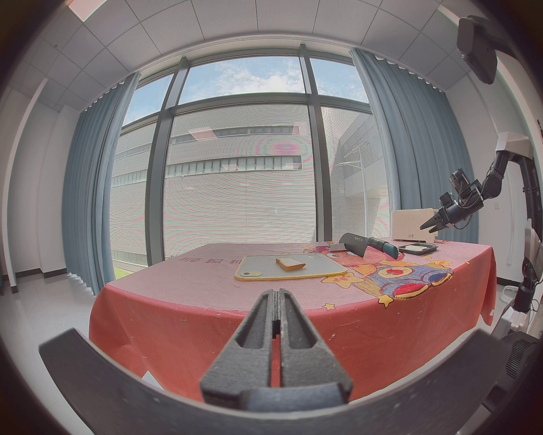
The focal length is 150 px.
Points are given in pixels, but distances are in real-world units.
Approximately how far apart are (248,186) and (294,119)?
28.52 inches

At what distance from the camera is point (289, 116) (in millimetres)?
1162

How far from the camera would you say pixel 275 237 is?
1161 mm

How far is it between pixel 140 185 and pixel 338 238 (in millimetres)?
1897

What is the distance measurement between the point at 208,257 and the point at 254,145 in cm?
101.6

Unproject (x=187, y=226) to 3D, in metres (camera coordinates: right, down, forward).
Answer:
(-0.730, 0.080, 1.184)

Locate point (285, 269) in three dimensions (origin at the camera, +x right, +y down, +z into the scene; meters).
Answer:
(0.032, 0.122, 0.335)

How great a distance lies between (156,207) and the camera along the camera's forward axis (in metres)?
1.13

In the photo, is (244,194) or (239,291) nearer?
(239,291)

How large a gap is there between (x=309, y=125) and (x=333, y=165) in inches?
16.56

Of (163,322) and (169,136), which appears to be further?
(169,136)

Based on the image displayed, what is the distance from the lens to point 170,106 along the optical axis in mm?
1125

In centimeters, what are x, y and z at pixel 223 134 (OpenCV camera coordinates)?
(-42.3, -73.6, 117.8)

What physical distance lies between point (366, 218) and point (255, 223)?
0.92m

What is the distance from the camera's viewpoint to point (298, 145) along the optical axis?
1.16m

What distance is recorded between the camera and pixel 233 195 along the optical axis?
3.849ft

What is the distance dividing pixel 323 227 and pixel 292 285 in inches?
33.70

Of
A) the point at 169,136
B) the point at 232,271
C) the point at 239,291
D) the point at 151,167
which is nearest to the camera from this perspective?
the point at 239,291

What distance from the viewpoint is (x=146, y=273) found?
278mm

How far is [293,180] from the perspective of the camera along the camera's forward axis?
3.801 feet

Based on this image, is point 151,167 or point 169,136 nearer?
point 151,167

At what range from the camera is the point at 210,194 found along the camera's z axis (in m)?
1.18

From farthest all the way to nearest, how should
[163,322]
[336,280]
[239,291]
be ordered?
1. [336,280]
2. [239,291]
3. [163,322]
